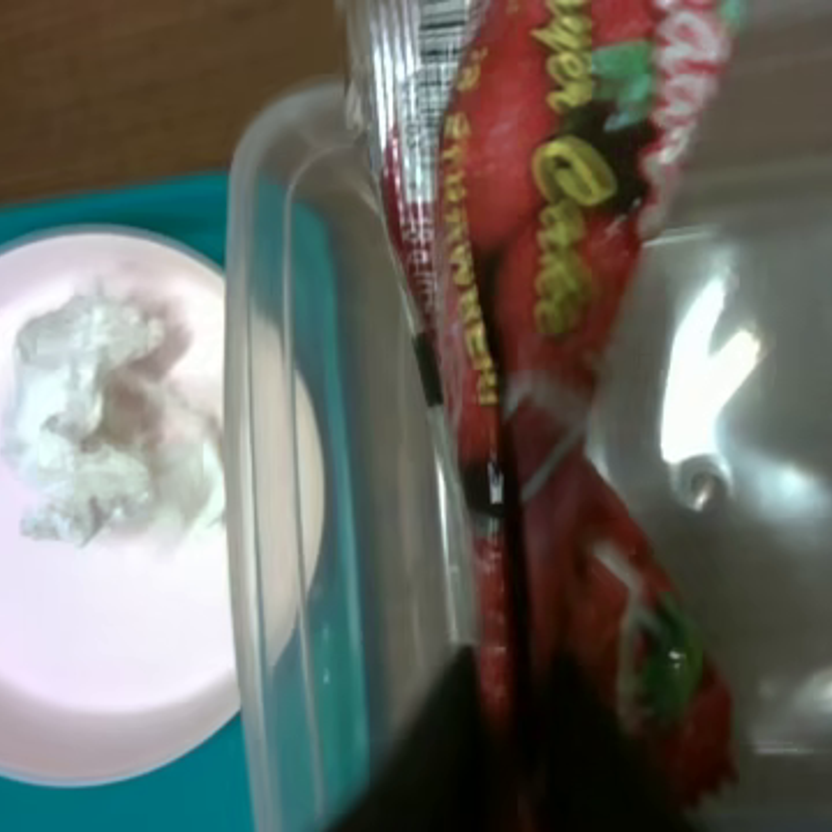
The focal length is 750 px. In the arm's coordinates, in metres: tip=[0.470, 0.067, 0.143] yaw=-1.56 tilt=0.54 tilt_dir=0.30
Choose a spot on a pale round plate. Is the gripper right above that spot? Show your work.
Pale round plate: at (52, 645)
Spot straight below the gripper: (509, 688)
Error right in the image ≈ -0.193 m
Error up in the image ≈ -0.034 m (measured parallel to the ground, though from here the point appears above the landing spot)
Image right, in the arm's axes = (cos(yaw), sin(yaw)) = (cos(-1.56), sin(-1.56)) = (0.011, -1.000)
Image up, in the arm's axes = (-sin(yaw), cos(yaw)) = (1.000, 0.011)
Move = error right * image right + error up * image up = -0.193 * (0.011, -1.000) + (-0.034) * (1.000, 0.011) = (-0.036, 0.193) m
Target = tip + move = (0.470, 0.067) + (-0.036, 0.193) = (0.434, 0.260) m
Length of the move = sqrt((-0.036)^2 + 0.193^2) = 0.196 m
Lined up (within 0.02 m)? 0.196 >= 0.02, so no
